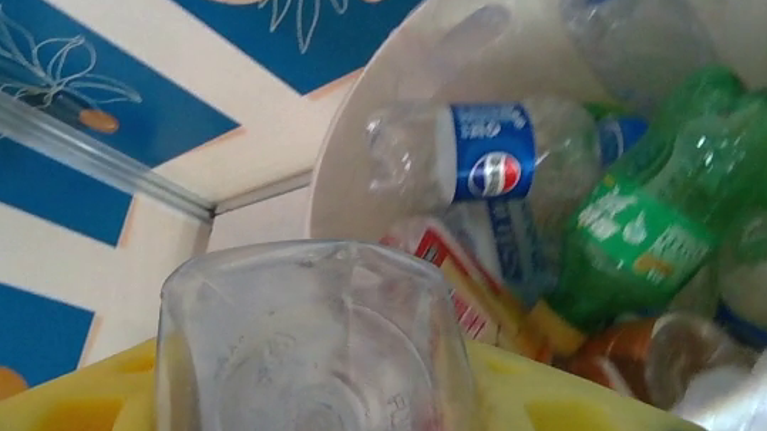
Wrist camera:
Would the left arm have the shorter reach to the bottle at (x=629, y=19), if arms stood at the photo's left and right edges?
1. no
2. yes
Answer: 1
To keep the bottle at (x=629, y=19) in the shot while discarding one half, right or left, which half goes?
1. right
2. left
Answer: 2
